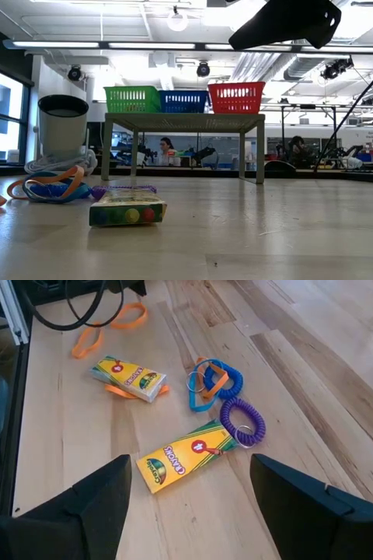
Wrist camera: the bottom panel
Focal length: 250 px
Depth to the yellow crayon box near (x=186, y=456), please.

about 24.5 cm

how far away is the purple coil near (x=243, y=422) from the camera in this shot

about 27.7 cm

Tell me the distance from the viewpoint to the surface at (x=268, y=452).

about 25.6 cm

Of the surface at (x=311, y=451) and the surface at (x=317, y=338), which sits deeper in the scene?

the surface at (x=317, y=338)

